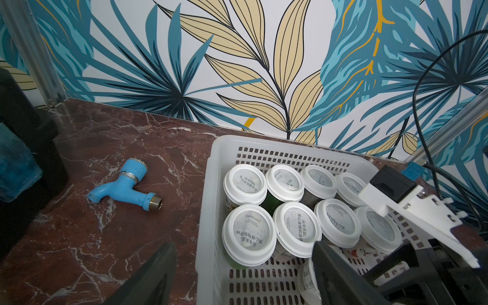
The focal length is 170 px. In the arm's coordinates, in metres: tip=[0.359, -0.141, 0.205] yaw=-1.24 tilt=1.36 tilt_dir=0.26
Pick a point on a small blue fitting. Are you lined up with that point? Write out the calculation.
Small blue fitting: at (119, 189)
Spot straight below the gripper: (214, 293)
Offset right in the image ≈ -0.157 m
Offset up in the image ≈ 0.136 m
Image right, in the arm's axes = (cos(yaw), sin(yaw)) = (cos(-1.24), sin(-1.24)) = (0.325, -0.946)
Image up, in the arm's axes = (-sin(yaw), cos(yaw)) = (0.946, 0.325)
Move = offset right * image right + offset up * image up = -0.157 * (0.325, -0.946) + 0.136 * (0.946, 0.325) = (0.078, 0.193) m
Target = tip + move = (0.359, -0.141) + (0.078, 0.193) = (0.437, 0.052) m
Distance to move = sqrt(0.078^2 + 0.193^2) = 0.208 m
Lined up (within 0.02 m)? 0.208 >= 0.02, so no
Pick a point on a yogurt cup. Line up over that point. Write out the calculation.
Yogurt cup: at (248, 229)
Spot straight below the gripper: (214, 293)
Offset right in the image ≈ 0.040 m
Offset up in the image ≈ 0.074 m
Image right, in the arm's axes = (cos(yaw), sin(yaw)) = (cos(-1.24), sin(-1.24)) = (0.325, -0.946)
Image up, in the arm's axes = (-sin(yaw), cos(yaw)) = (0.946, 0.325)
Move = offset right * image right + offset up * image up = 0.040 * (0.325, -0.946) + 0.074 * (0.946, 0.325) = (0.083, -0.014) m
Target = tip + move = (0.359, -0.141) + (0.083, -0.014) = (0.442, -0.155) m
Distance to move = sqrt(0.083^2 + (-0.014)^2) = 0.084 m
Lined up to begin with (within 0.02 m)? 0.084 >= 0.02, so no
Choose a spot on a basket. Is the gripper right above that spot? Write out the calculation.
Basket: at (265, 284)
Spot straight below the gripper: (214, 293)
Offset right in the image ≈ 0.088 m
Offset up in the image ≈ 0.037 m
Image right, in the arm's axes = (cos(yaw), sin(yaw)) = (cos(-1.24), sin(-1.24)) = (0.325, -0.946)
Image up, in the arm's axes = (-sin(yaw), cos(yaw)) = (0.946, 0.325)
Move = offset right * image right + offset up * image up = 0.088 * (0.325, -0.946) + 0.037 * (0.946, 0.325) = (0.064, -0.071) m
Target = tip + move = (0.359, -0.141) + (0.064, -0.071) = (0.423, -0.212) m
Distance to move = sqrt(0.064^2 + (-0.071)^2) = 0.096 m
Lined up (within 0.02 m)? 0.096 >= 0.02, so no
